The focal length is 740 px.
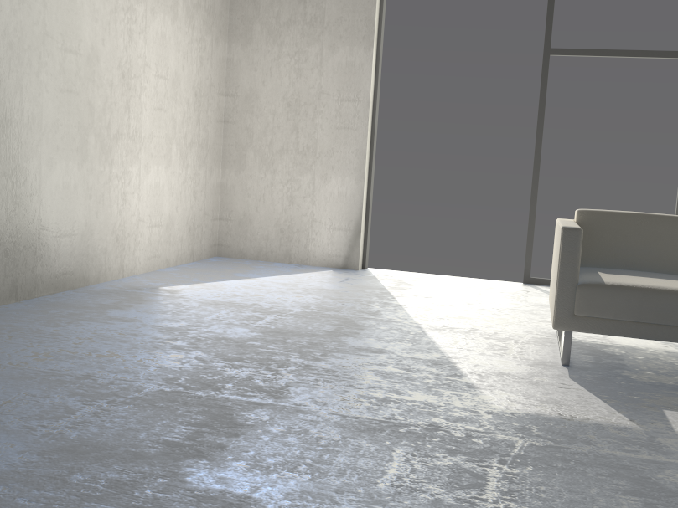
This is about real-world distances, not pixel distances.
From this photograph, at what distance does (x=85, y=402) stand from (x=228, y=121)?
395cm

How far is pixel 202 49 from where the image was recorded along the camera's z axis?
550 cm

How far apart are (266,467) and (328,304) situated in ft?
7.80

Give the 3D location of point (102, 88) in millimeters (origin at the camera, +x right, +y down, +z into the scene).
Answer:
(-1371, -963, 4307)

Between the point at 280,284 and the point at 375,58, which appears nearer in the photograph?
the point at 280,284

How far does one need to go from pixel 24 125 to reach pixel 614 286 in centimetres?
288

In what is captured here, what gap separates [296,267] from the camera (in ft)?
18.9

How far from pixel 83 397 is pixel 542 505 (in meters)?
1.43

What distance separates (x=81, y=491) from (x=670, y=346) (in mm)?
2988

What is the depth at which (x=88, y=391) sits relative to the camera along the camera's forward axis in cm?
243

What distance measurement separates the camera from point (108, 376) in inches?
103

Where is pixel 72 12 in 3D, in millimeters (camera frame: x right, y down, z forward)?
(-1426, -1292, 3968)

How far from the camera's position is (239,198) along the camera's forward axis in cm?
600

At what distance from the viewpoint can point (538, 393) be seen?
2.72 meters

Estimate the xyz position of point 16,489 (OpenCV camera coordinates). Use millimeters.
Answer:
(-730, 532, 1698)

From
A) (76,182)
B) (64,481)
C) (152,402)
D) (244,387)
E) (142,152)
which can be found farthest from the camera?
(142,152)

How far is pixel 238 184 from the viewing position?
5993 mm

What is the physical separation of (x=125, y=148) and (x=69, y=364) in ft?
7.17

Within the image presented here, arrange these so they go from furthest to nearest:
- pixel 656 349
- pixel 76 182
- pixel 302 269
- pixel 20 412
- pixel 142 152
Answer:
pixel 302 269
pixel 142 152
pixel 76 182
pixel 656 349
pixel 20 412

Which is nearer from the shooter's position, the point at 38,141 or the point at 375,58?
the point at 38,141

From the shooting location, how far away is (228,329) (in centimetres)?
345

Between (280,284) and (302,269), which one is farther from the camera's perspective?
(302,269)

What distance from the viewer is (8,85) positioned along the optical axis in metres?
3.55
